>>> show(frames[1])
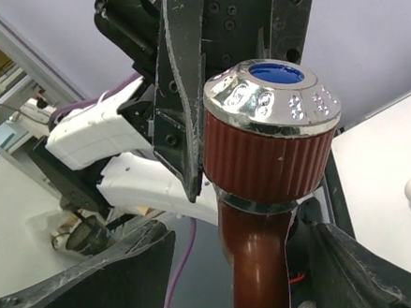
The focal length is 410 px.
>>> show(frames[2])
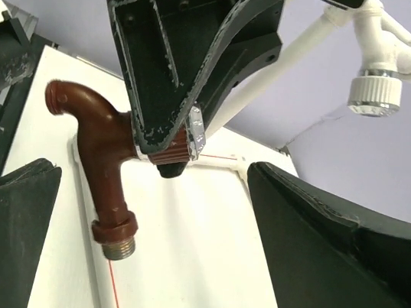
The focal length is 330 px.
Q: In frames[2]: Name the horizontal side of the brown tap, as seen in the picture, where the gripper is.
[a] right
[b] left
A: a
